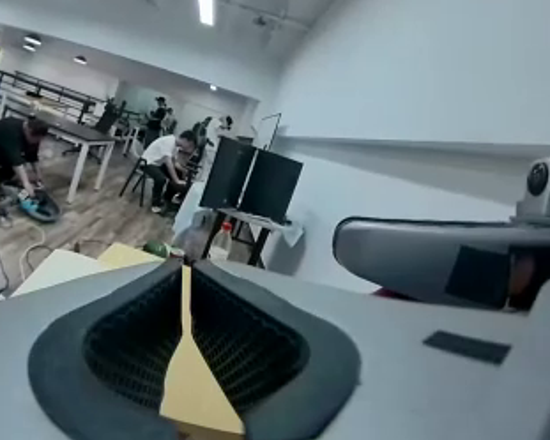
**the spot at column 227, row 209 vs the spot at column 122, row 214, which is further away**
the spot at column 122, row 214

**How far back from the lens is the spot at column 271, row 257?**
2.9 m

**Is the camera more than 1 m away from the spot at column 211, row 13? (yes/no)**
yes

